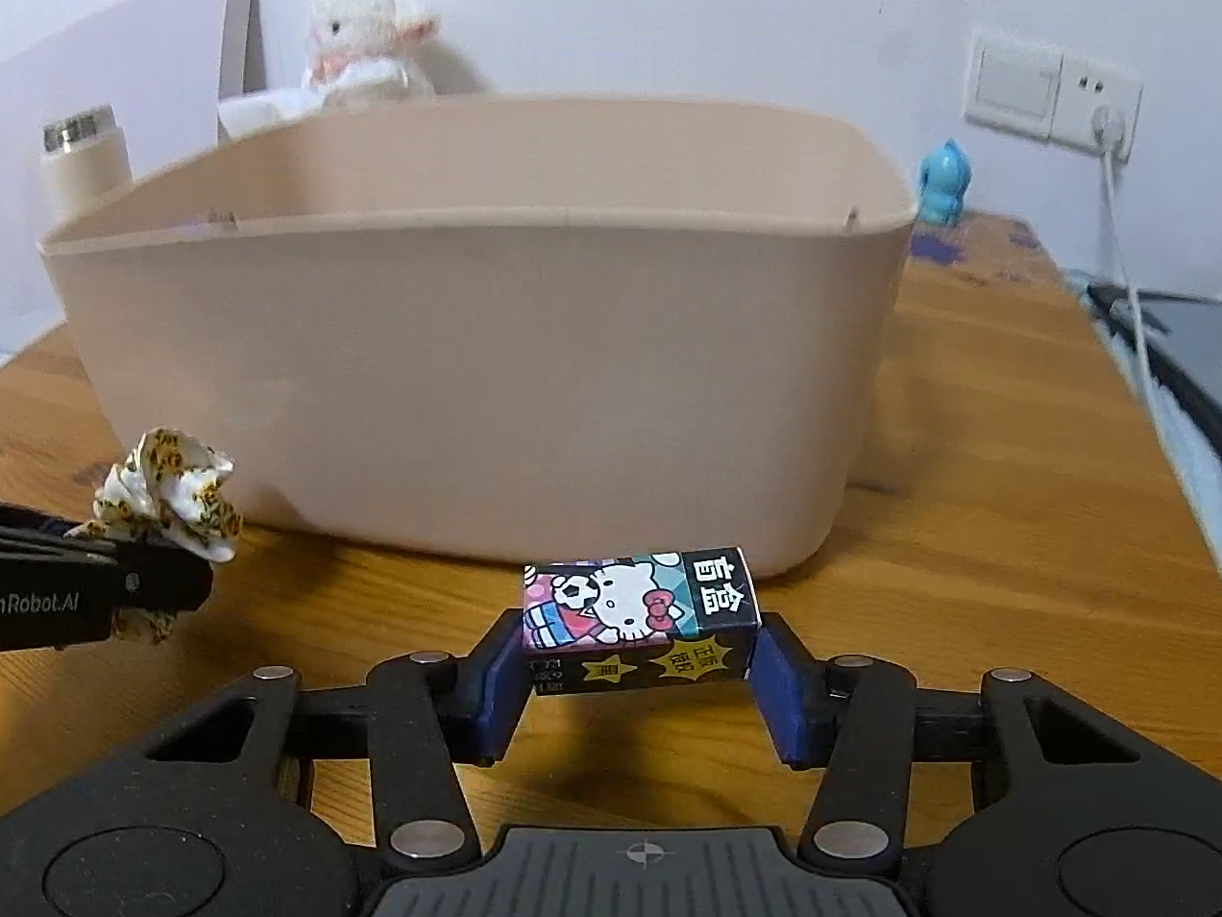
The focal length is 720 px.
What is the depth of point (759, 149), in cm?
30.6
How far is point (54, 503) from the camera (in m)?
0.248
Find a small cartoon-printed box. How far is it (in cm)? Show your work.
Position in the image: (646, 620)
Endpoints: (524, 630), (758, 611)
Size in the image = sqrt((758 - 524)^2 + (630 - 611)^2) = 235 px
Real size: about 4.5 cm
Depth = focal length * real size / size in the image = 720 * 4.5 / 235 = 13.8 cm
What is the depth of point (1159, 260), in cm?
57.8
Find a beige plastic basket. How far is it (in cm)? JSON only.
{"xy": [512, 329], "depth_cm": 16.0}
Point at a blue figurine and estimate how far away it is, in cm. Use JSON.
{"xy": [944, 168], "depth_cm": 52.7}
